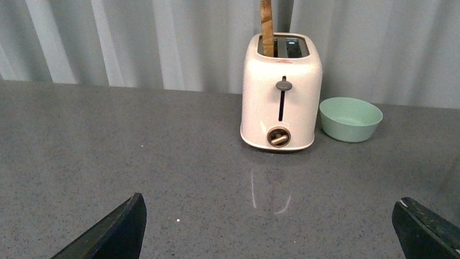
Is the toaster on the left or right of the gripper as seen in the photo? right
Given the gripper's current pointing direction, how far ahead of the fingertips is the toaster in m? ~0.369m
